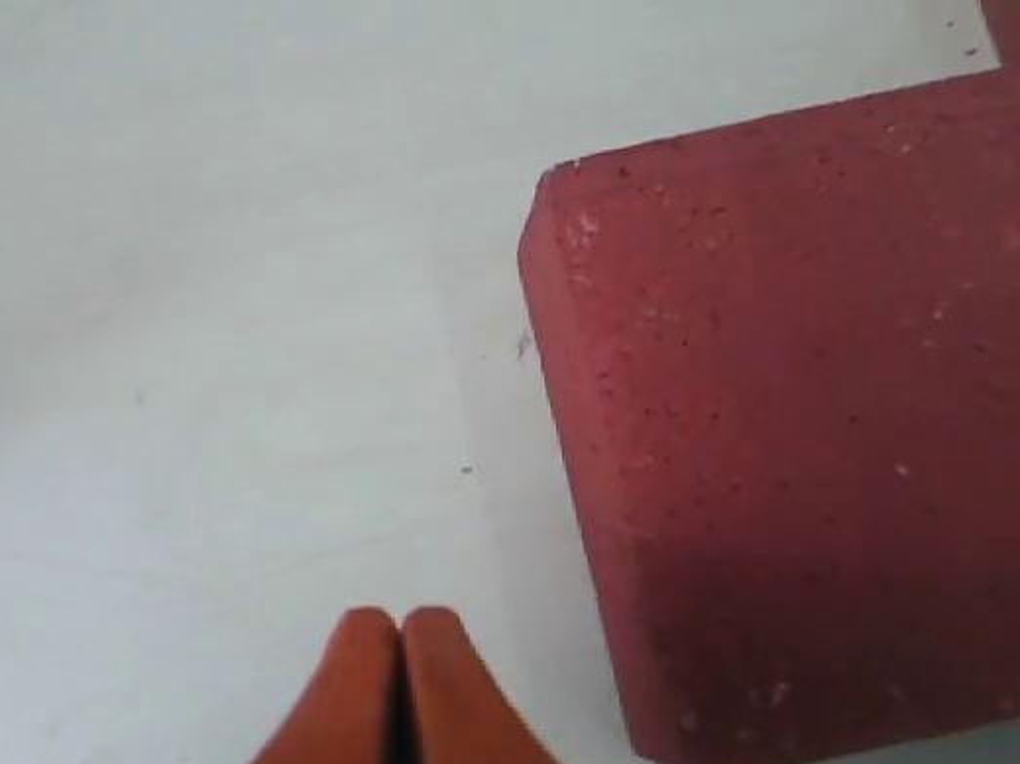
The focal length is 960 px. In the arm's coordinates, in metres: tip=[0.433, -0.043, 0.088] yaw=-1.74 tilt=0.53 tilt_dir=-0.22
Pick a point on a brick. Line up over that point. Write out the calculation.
Brick: at (773, 303)
Going straight down, the gripper lands at: (380, 641)
Offset right in the picture: about 0.073 m
Offset up in the picture: about 0.065 m
Picture right, in the arm's axes = (cos(yaw), sin(yaw)) = (cos(-1.74), sin(-1.74)) = (-0.168, -0.986)
Picture up, in the arm's axes = (-sin(yaw), cos(yaw)) = (0.986, -0.168)
Move = offset right * picture right + offset up * picture up = 0.073 * (-0.168, -0.986) + 0.065 * (0.986, -0.168) = (0.052, -0.083) m
New position = tip + move = (0.433, -0.043) + (0.052, -0.083) = (0.485, -0.126) m
Distance to move = sqrt(0.052^2 + (-0.083)^2) = 0.098 m
Lined up already (within 0.02 m)? 0.098 >= 0.02, so no
